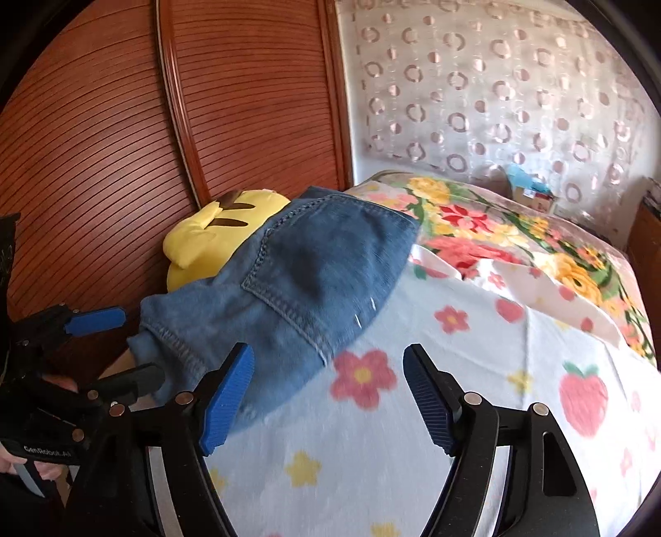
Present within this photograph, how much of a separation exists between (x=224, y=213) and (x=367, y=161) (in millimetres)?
1824

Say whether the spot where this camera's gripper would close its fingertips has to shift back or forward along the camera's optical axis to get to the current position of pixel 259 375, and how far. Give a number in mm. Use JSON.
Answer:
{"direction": "forward", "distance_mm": 60}

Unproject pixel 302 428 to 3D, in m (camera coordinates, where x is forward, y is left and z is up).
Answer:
(0.200, 0.023, -0.127)

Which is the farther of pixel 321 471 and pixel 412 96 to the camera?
pixel 412 96

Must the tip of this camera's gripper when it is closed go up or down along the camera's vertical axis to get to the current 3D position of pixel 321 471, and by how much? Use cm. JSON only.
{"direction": "down", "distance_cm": 11.6}

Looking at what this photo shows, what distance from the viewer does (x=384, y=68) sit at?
1404 millimetres

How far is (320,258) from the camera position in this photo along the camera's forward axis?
24.6 centimetres

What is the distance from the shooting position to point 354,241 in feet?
0.837

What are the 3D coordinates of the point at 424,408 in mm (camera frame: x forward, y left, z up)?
(91, -39, -51)

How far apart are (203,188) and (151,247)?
0.743ft

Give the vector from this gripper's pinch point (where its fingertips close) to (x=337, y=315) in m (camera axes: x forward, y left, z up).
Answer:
(0.086, -0.007, 0.009)

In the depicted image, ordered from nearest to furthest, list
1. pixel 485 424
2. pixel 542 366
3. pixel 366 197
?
pixel 485 424
pixel 542 366
pixel 366 197

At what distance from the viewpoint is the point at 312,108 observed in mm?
861

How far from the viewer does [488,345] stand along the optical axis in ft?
0.756

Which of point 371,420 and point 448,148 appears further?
point 448,148

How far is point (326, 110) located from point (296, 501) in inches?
46.94

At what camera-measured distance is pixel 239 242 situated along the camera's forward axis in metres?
0.561

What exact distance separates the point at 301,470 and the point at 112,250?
2.193 ft

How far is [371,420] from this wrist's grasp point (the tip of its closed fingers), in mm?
114

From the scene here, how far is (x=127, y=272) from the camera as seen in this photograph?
1.800 feet

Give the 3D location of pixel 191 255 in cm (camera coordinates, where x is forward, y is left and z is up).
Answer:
(47.0, 27.8, 5.5)

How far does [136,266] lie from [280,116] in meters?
0.677

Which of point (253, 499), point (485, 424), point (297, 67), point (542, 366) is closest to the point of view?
point (485, 424)

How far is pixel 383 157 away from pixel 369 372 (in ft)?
6.951

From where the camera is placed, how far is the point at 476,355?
0.739 ft

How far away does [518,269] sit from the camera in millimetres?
545

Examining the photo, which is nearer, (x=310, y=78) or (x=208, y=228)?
(x=208, y=228)
